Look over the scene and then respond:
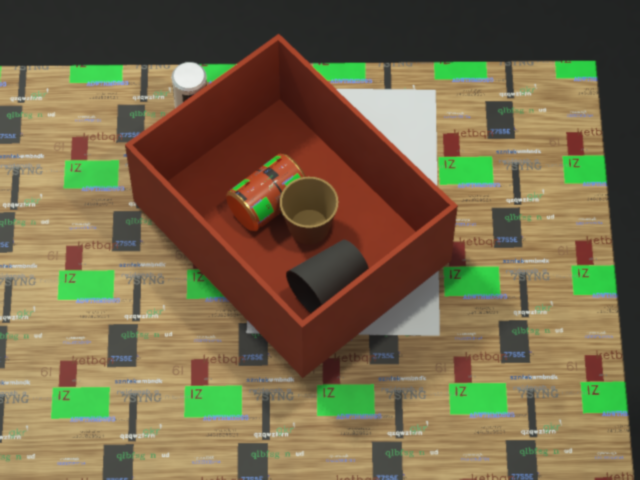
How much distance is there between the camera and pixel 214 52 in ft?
14.228

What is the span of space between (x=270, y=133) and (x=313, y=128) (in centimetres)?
6.9

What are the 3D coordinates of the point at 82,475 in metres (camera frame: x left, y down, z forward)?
(0.343, 0.340, 2.979)

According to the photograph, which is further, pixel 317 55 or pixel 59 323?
pixel 317 55

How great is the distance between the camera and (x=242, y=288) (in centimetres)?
301.8

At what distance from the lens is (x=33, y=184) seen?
126.46 inches

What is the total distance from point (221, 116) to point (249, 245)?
20.6cm

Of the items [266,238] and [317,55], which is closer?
[266,238]

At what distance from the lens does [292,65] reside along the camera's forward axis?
10.353 ft

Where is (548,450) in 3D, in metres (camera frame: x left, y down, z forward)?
(-0.332, 0.306, 2.999)

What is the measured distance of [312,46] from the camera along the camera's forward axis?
4.345m

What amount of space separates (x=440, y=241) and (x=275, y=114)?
1.268 ft

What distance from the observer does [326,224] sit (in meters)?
3.099

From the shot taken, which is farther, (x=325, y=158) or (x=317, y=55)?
(x=317, y=55)

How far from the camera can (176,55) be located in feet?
14.216

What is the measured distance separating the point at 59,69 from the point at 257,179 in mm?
415

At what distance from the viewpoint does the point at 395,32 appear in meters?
4.362
